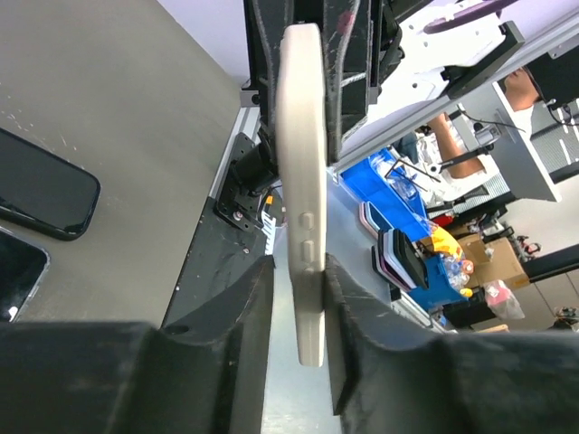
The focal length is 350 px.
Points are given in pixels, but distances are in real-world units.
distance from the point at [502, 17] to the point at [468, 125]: 305 millimetres
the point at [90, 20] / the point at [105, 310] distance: 384 millimetres
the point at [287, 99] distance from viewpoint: 85 millimetres
